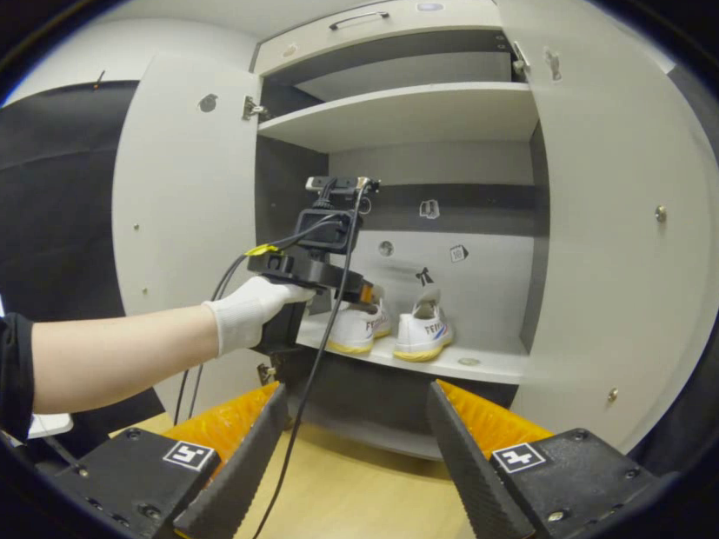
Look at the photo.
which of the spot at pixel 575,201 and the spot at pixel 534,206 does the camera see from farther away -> the spot at pixel 534,206
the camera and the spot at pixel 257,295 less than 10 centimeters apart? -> no
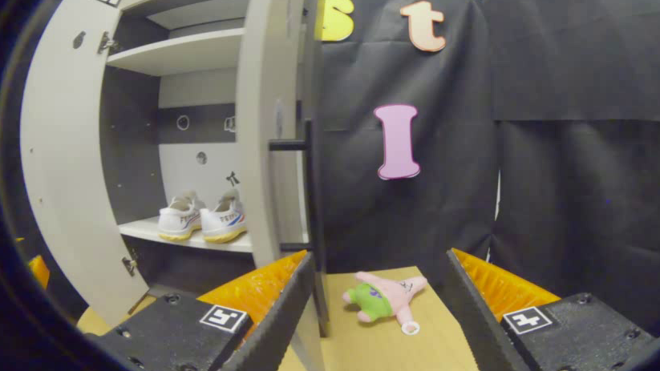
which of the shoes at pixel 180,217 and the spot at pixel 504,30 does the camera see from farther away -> the spot at pixel 504,30
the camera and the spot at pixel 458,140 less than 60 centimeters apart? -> no
